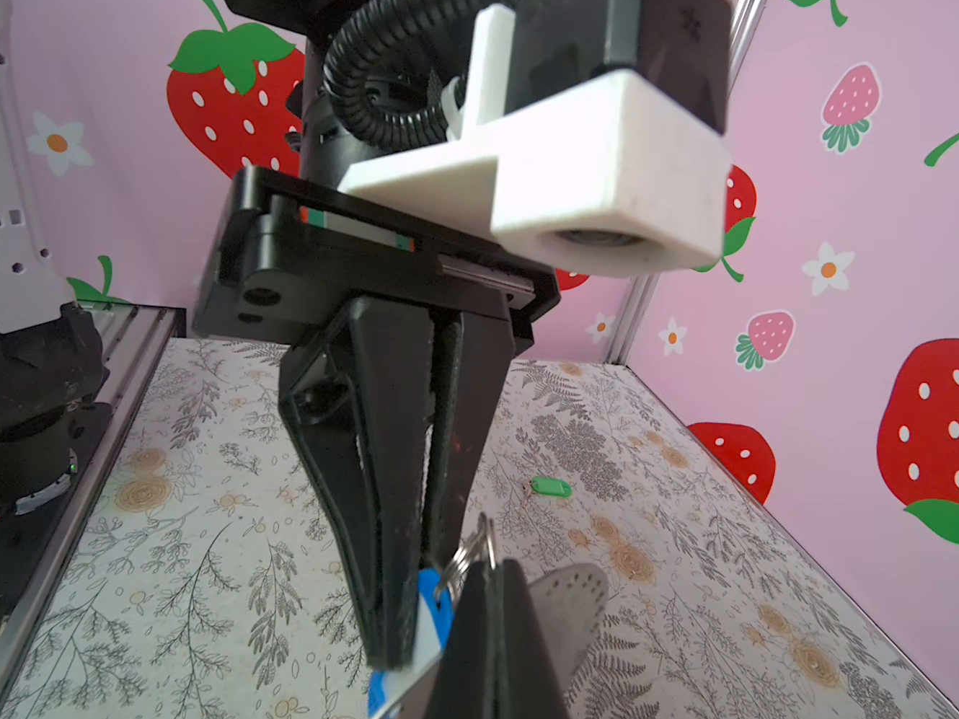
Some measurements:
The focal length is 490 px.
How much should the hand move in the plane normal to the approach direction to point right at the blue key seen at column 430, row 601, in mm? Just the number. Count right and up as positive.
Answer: [-14, -21]
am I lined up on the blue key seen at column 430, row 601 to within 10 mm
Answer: no
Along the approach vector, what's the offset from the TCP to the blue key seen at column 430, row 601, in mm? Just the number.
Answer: 13
